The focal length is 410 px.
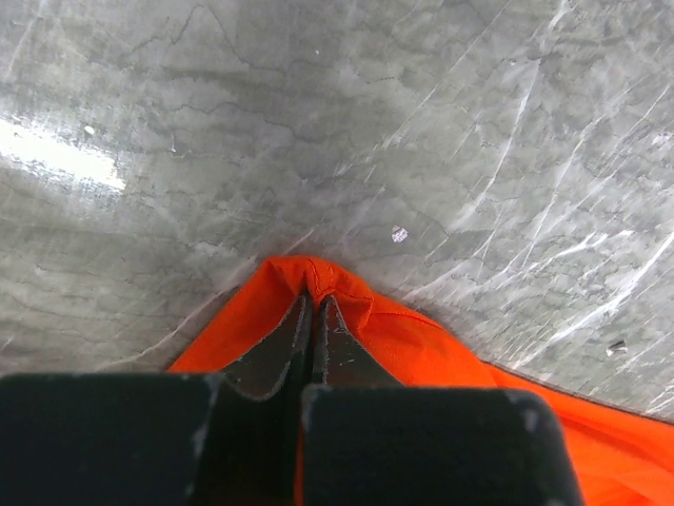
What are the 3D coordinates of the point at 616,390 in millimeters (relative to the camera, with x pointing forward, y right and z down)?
(269, 186, 89)

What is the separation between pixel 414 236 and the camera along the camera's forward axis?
0.158m

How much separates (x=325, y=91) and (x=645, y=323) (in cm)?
23.4

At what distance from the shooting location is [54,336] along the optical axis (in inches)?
5.34

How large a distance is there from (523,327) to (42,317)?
0.204 meters

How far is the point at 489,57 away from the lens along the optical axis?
0.429 feet

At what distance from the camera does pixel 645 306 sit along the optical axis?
0.751ft

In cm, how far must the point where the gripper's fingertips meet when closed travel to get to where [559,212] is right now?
11.0

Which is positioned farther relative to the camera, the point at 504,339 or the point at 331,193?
the point at 504,339

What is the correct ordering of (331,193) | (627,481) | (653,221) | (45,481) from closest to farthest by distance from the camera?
1. (45,481)
2. (331,193)
3. (653,221)
4. (627,481)

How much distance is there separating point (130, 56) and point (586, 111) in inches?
6.03

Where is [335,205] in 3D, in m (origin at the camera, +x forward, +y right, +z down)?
(0.141, 0.000, -0.017)

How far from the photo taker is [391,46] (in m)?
0.120

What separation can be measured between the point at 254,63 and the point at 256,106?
11 mm

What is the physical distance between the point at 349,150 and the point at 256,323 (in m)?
0.069

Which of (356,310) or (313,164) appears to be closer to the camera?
(313,164)

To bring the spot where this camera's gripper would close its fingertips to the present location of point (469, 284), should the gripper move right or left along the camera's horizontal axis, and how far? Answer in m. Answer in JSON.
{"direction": "right", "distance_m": 0.064}

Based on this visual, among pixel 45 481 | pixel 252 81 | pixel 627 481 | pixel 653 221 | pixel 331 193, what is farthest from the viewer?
pixel 627 481

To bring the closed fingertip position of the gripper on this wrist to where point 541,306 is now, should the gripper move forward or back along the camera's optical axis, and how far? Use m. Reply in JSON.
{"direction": "forward", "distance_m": 0.053}

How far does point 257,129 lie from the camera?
121mm

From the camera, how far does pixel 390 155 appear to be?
0.138 m

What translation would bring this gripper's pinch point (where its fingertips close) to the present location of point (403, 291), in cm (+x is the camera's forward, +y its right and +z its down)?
(2.1, 3.4, -0.3)

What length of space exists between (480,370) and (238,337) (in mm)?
122

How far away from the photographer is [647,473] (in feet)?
1.001

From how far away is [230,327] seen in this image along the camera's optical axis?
14.7 centimetres

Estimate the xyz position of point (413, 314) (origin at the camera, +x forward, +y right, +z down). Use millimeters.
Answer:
(172, 32, 25)

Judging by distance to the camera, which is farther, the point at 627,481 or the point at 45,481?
the point at 627,481
